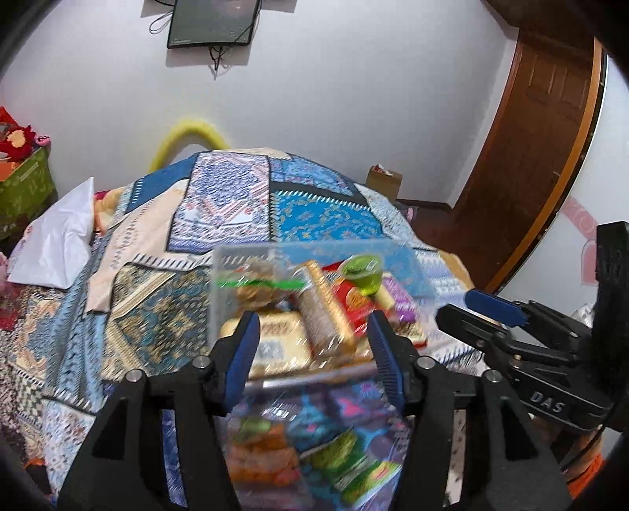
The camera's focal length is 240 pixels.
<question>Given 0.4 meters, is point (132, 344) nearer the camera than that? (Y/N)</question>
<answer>Y</answer>
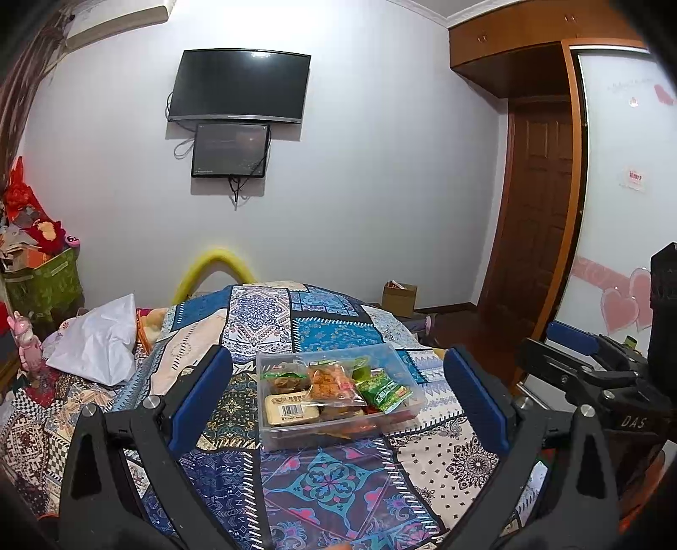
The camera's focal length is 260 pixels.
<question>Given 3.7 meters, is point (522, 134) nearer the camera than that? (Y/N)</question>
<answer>Y</answer>
